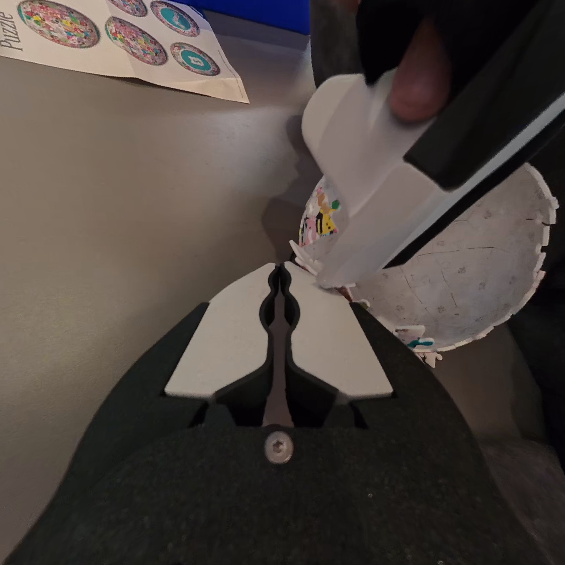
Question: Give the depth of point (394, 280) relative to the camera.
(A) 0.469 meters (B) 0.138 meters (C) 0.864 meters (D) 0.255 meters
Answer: (B)

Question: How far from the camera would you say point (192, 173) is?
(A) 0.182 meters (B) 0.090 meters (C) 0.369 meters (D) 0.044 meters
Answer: (A)

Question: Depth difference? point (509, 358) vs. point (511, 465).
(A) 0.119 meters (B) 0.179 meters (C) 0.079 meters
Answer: (A)

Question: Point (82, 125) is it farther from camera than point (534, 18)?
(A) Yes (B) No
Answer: (A)

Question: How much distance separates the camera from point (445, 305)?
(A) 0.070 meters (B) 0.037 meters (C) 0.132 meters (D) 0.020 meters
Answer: (C)

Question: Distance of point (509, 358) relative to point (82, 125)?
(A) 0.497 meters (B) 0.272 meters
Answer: (A)

